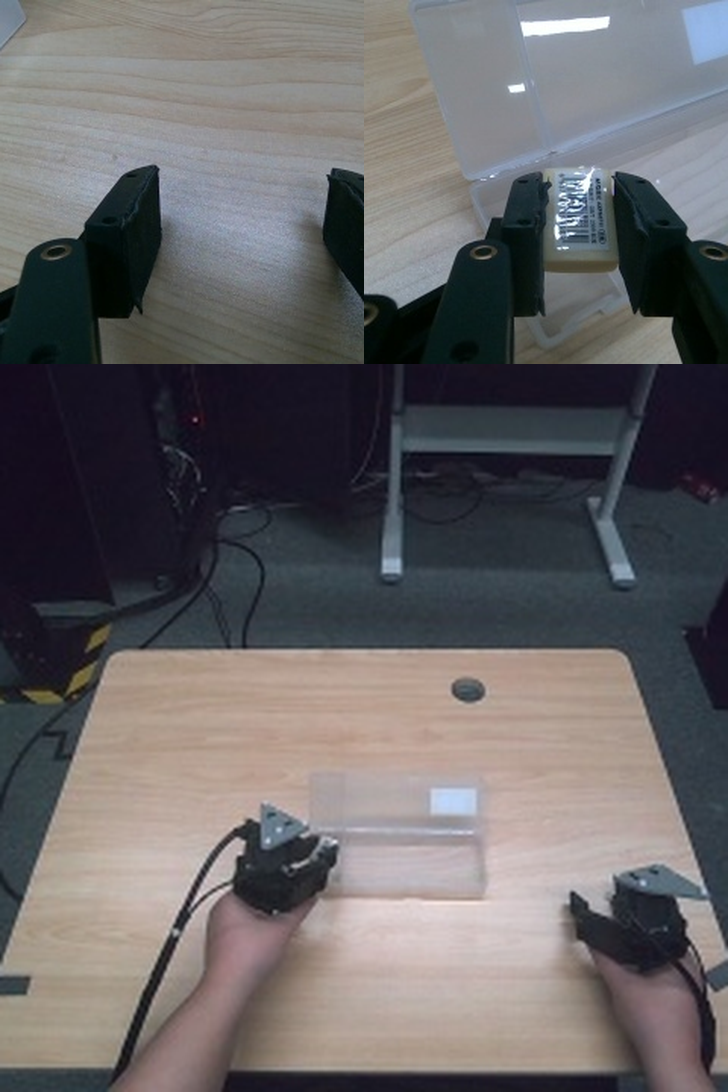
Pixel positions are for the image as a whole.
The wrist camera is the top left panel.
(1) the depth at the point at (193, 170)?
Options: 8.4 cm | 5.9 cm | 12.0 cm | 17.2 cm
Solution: 12.0 cm
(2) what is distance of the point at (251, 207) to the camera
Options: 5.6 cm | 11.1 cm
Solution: 11.1 cm
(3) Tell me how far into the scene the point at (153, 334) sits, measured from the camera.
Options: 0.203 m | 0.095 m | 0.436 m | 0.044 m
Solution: 0.095 m
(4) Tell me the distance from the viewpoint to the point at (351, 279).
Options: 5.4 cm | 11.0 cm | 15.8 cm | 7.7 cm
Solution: 7.7 cm
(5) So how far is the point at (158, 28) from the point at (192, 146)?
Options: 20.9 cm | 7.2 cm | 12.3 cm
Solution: 7.2 cm
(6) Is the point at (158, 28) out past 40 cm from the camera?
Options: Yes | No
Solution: No
